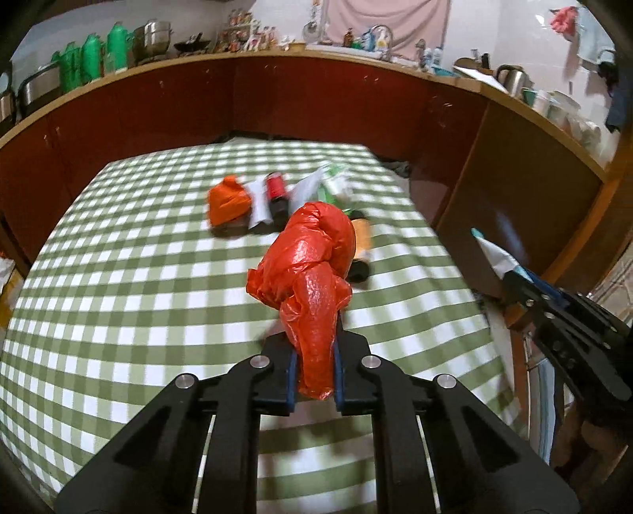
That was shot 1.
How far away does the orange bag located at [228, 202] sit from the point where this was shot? 19.0 cm
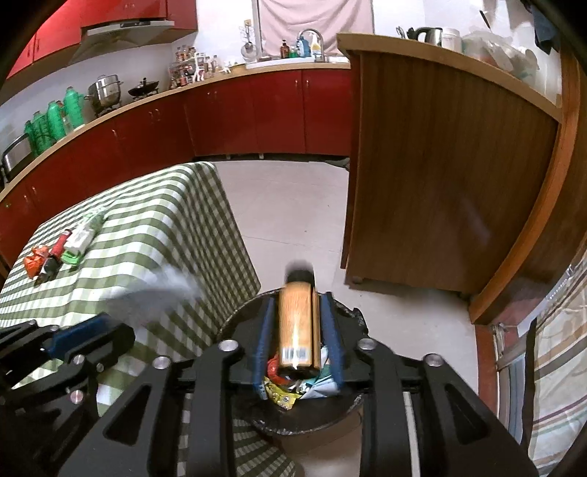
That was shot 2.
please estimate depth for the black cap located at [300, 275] 12.8 cm
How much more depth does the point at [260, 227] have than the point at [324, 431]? 65.8 cm
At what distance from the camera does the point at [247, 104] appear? 141.0 cm
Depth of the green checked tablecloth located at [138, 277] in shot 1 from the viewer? 16.4 cm
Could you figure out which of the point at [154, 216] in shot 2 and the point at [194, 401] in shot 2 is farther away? the point at [154, 216] in shot 2
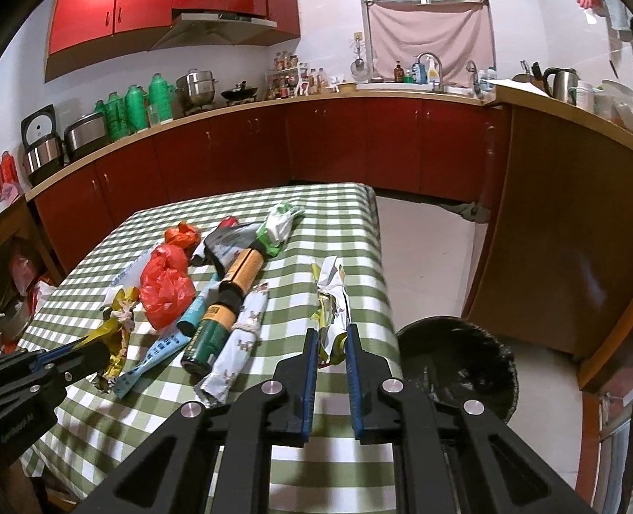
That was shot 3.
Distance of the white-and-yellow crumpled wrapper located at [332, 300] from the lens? 13.2 cm
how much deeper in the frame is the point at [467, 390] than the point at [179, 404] 23.5 cm
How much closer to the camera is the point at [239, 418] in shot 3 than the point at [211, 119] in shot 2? 148.0 cm
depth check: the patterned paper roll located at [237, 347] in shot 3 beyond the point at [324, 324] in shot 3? yes
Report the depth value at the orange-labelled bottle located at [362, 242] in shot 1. 18.9 cm
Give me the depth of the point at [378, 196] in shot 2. 53.4 cm
